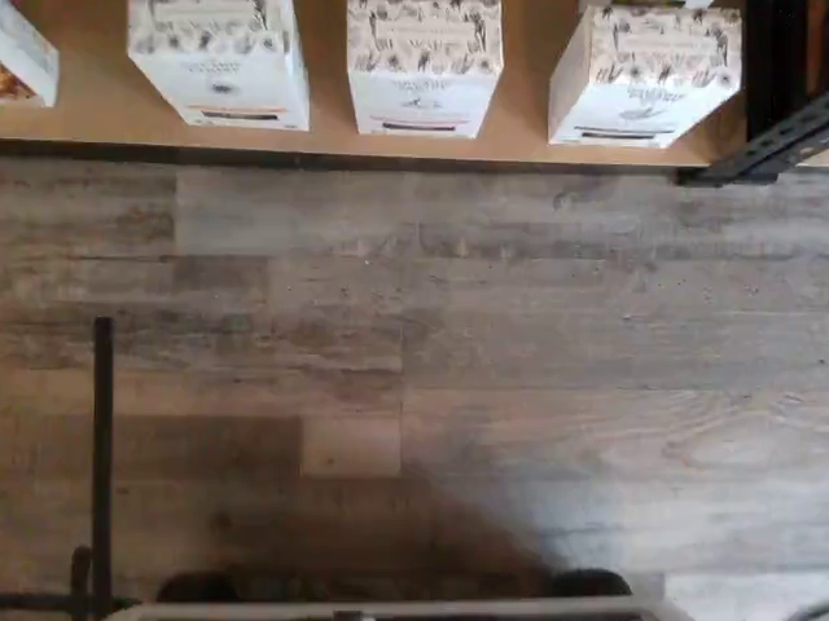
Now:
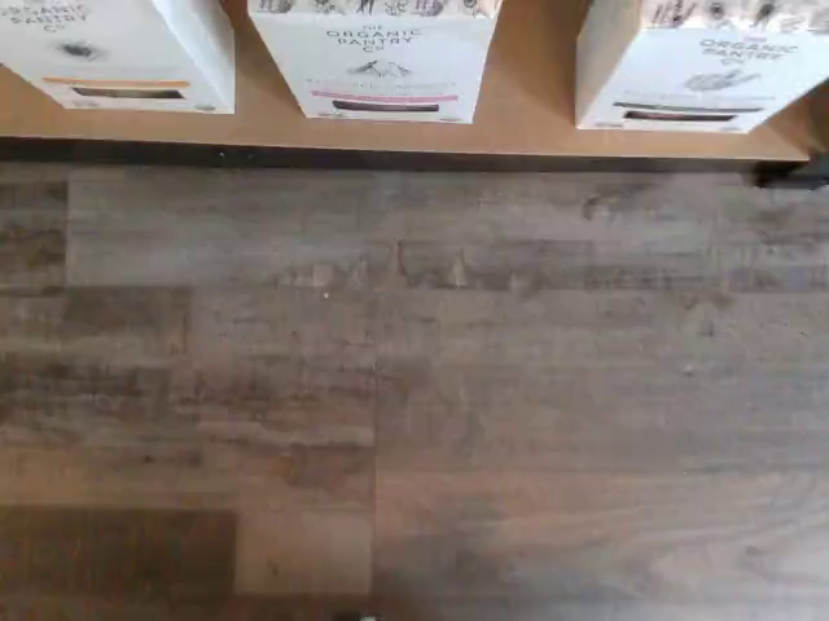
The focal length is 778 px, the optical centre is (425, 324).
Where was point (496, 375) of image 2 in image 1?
[490, 320]
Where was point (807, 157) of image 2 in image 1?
[708, 163]
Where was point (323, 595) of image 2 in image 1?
[365, 478]
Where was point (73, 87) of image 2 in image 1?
[203, 111]
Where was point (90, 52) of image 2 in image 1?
[228, 89]
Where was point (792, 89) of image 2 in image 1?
[688, 119]
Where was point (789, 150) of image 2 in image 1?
[695, 159]
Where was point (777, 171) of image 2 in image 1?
[689, 174]
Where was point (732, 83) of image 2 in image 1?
[649, 115]
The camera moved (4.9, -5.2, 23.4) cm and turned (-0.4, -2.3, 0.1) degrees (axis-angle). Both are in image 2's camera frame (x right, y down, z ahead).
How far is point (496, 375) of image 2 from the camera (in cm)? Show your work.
Match in image 1: (490, 320)
Lens distortion: small
Corrected for the turn = (490, 320) rotated by (0.4, 2.3, -0.1) degrees = (522, 314)
Shift in y = 314 - 375 = -61 px
Pixels from centre = 314 - 324 = -10 px
Depth = (focal length × move down - pixels from centre × move ahead) / shift = (778 × (-5.2) - (-10) × 23.4) / (-61) = (-4045.6 - (-234)) / (-61) = -3811.6 / (-61) = 62.5 cm
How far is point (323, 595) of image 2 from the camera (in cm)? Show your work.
Match in image 1: (365, 478)
Lens distortion: small
Corrected for the turn = (365, 478) rotated by (0.4, 2.3, -0.1) degrees = (397, 472)
Shift in y = 472 - 595 = -123 px
Pixels from centre = 472 - 324 = 148 px
Depth = (focal length × move down - pixels from centre × move ahead) / shift = (778 × (-5.2) - 148 × 23.4) / (-123) = (-4045.6 - 3463.2) / (-123) = -7508.8 / (-123) = 61.0 cm
